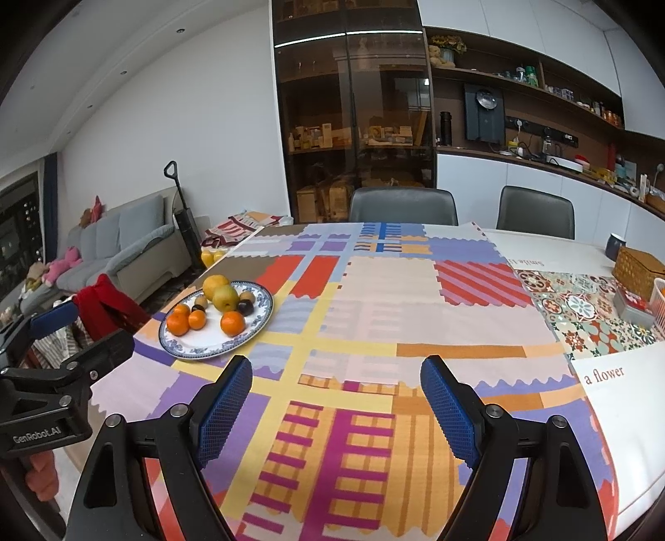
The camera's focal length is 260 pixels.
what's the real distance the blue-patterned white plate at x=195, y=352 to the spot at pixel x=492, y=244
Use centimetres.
71.0 centimetres
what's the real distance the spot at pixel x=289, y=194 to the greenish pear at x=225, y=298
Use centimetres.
115.1 centimetres
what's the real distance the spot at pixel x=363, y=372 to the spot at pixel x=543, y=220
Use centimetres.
95.1 centimetres
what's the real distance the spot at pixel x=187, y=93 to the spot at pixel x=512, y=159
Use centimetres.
234.4 centimetres
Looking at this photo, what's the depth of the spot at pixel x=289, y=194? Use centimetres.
140.3 centimetres
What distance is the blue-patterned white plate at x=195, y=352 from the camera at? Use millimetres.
322 millimetres
